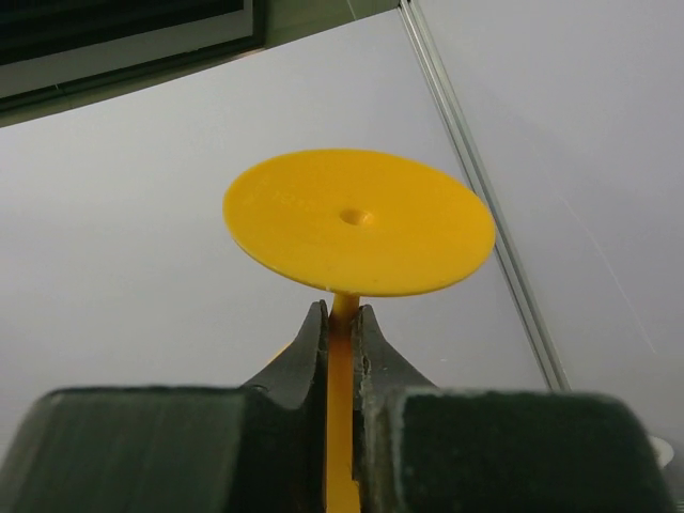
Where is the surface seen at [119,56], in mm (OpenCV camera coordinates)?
(-1143, -1036, 2086)

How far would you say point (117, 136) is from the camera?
0.71 metres

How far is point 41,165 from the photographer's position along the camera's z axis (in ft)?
2.23

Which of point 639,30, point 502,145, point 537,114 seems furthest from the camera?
point 502,145

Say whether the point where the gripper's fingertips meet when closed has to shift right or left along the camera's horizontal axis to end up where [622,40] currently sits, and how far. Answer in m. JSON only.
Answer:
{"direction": "right", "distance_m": 0.312}

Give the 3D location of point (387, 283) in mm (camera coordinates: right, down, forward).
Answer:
(10, 5, 103)

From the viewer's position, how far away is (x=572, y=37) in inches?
20.55

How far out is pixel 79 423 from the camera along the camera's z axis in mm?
33

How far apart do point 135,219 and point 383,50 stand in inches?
21.83

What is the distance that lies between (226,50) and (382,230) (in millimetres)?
2515

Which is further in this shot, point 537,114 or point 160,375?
point 160,375

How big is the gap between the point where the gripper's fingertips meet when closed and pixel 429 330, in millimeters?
650

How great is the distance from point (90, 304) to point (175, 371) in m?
0.17

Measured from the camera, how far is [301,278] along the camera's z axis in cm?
10.0

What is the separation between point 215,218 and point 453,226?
0.65 m

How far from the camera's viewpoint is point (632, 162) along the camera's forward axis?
1.651 ft

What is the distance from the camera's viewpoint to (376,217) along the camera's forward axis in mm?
125

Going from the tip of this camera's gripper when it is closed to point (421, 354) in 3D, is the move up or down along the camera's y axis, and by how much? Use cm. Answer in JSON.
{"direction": "down", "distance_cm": 15.1}

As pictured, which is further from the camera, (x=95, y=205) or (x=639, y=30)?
(x=95, y=205)

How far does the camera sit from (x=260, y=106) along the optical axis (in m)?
0.75

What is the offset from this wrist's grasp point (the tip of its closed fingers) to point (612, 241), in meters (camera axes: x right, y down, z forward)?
(0.368, -0.047, 0.421)

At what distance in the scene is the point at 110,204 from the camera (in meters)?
0.69

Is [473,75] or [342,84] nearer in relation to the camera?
[473,75]

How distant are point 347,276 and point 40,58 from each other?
257.8 centimetres

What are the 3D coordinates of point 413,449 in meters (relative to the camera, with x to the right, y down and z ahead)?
(0.005, 0.014, 0.032)

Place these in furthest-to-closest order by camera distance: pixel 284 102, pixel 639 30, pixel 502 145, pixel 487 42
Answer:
pixel 284 102
pixel 502 145
pixel 487 42
pixel 639 30

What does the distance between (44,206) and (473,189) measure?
753 millimetres
